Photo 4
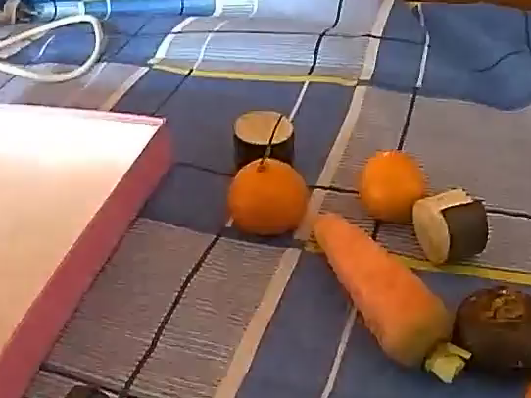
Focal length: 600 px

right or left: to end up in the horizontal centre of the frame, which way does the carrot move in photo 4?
left
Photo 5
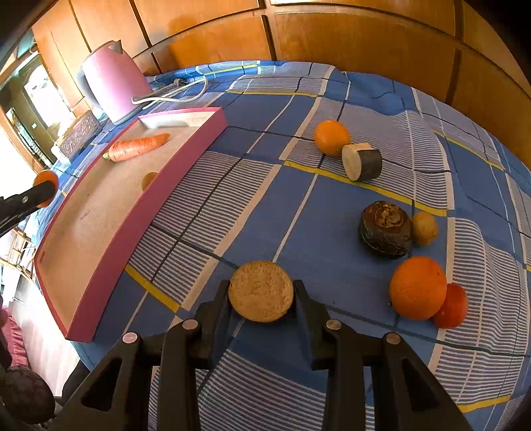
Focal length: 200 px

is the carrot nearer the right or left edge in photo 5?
left
